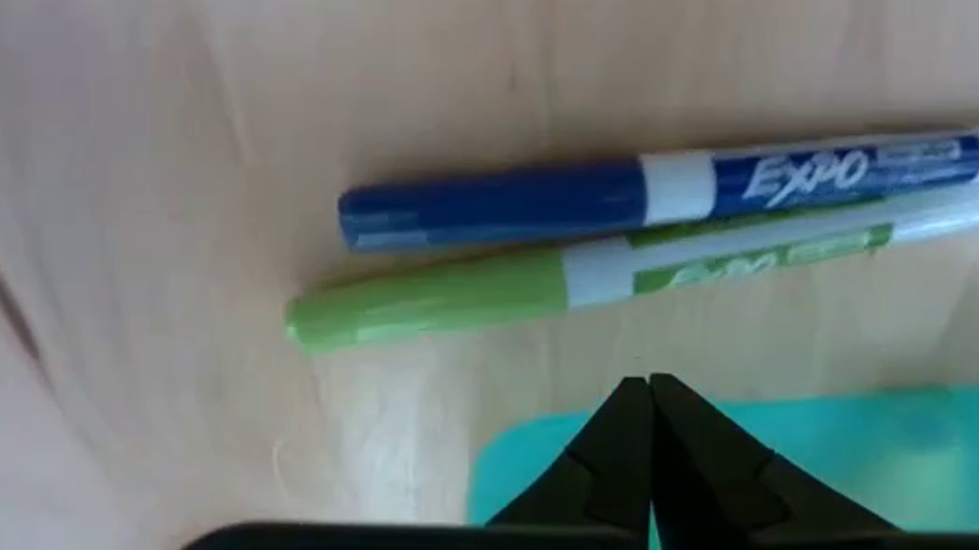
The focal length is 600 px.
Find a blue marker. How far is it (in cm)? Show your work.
Pixel: (535, 205)
Opposite edges: (731, 150), (738, 213)
Size in pixels = √((738 − 731)² + (213 − 150)²) = 63 px
True size ≈ 1.0 cm
Depth = focal length × true size ÷ size in pixels = 600 × 1.0 ÷ 63 = 9.5 cm
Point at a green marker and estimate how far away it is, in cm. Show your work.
Pixel: (548, 281)
Opposite edges: (655, 228), (665, 287)
Size in pixels = √((665 − 655)² + (287 − 228)²) = 60 px
True size ≈ 1.1 cm
Depth = focal length × true size ÷ size in pixels = 600 × 1.1 ÷ 60 = 11.0 cm
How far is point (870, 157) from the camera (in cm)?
10.1
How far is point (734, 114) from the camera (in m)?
0.10
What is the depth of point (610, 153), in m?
0.10
